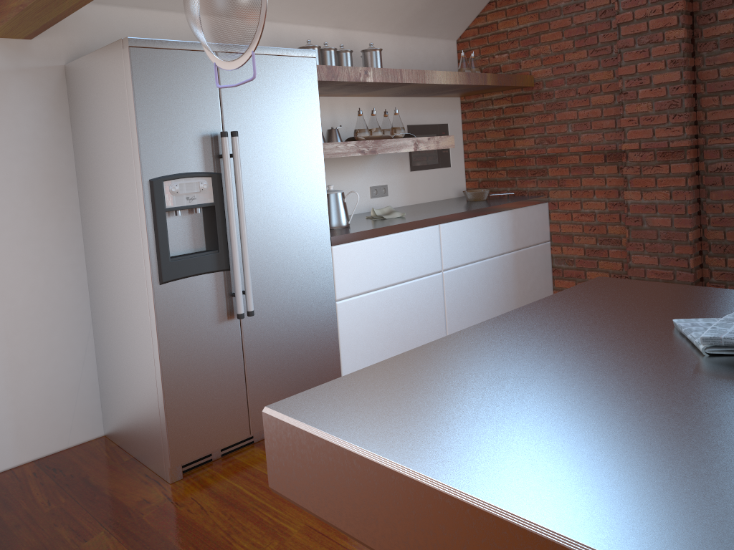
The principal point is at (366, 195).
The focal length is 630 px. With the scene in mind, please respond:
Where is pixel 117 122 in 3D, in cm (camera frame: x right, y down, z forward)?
(-100, -30, 254)

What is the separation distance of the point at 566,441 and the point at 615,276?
12.0ft

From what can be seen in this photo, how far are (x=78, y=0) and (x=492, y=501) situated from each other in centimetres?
222

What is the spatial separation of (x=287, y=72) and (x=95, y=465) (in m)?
1.93

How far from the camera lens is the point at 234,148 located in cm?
264

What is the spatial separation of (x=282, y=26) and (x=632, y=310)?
295cm

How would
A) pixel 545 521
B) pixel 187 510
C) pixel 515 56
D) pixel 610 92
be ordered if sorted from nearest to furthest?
pixel 545 521 < pixel 187 510 < pixel 610 92 < pixel 515 56

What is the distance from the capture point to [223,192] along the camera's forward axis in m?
2.67

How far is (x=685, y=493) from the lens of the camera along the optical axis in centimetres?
63

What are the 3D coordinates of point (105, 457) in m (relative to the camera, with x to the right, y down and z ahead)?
(-1.16, 1.17, 2.80)

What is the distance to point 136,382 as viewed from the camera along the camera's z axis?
267cm

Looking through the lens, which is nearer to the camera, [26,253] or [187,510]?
[187,510]

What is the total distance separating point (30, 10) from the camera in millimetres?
2329

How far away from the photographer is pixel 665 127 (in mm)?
3669

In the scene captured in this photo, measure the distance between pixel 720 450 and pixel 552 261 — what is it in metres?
3.87

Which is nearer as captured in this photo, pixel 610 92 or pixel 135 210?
pixel 135 210

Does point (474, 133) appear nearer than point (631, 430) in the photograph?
No

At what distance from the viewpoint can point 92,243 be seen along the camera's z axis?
289cm

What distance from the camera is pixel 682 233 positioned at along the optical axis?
3.66m

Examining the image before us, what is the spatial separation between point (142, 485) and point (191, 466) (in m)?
0.20

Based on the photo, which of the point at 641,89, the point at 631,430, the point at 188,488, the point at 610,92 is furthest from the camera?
the point at 610,92

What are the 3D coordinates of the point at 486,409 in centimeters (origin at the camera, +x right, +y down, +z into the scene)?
(16, 29, 86)

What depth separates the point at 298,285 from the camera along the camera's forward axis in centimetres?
294
